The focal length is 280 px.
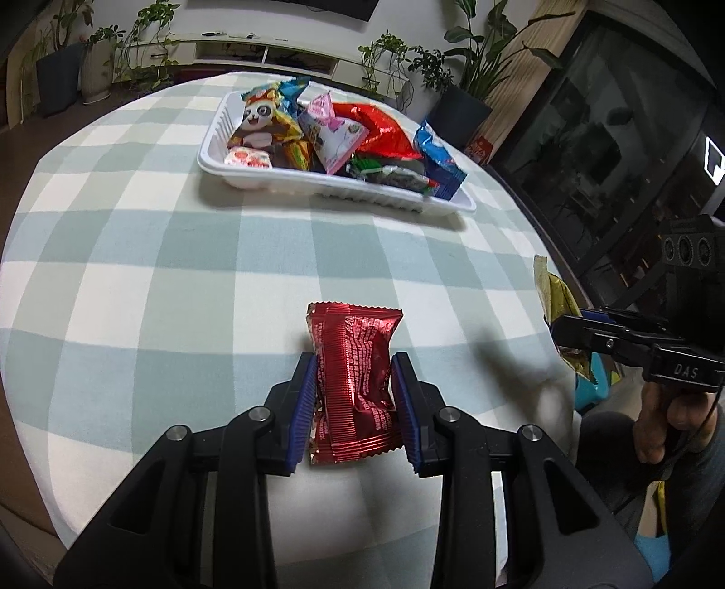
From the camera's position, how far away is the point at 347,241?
0.21 meters

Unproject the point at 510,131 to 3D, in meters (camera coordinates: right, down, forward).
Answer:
(1.670, -1.709, 2.284)

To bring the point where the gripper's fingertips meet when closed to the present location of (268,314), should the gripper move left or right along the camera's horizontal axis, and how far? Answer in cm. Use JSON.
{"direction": "left", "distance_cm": 4.8}

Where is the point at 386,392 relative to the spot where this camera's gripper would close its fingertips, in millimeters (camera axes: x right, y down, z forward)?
(13, 5, -24)

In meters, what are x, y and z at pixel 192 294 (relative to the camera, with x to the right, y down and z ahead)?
(-0.091, 0.001, 0.142)

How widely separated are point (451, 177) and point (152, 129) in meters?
0.34

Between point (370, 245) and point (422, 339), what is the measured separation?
84 mm

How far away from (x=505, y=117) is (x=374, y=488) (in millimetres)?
3052

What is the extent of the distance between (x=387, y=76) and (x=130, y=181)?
2143 millimetres

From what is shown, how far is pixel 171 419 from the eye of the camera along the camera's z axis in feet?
0.33

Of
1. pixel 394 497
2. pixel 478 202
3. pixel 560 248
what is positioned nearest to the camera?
pixel 394 497

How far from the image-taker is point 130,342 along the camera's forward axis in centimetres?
11.1

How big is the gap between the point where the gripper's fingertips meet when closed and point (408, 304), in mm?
81

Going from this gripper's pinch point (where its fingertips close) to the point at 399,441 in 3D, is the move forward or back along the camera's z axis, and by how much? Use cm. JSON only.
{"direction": "back", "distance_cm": 3.2}

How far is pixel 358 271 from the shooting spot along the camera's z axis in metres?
0.20

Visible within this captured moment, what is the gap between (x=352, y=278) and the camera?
0.19 m

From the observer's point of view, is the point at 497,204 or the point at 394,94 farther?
the point at 394,94

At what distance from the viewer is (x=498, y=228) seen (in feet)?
1.12

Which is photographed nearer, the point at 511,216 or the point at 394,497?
the point at 394,497

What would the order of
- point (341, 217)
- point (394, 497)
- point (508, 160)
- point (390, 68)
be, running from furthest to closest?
point (508, 160), point (390, 68), point (341, 217), point (394, 497)

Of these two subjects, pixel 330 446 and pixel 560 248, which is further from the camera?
pixel 560 248

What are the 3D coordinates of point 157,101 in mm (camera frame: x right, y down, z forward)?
(-281, -273, 256)

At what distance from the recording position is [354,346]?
0.361 feet

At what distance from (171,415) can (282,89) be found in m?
0.28

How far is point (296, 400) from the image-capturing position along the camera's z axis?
82 millimetres

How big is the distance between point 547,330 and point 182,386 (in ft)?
1.05

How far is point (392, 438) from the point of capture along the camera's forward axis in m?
0.10
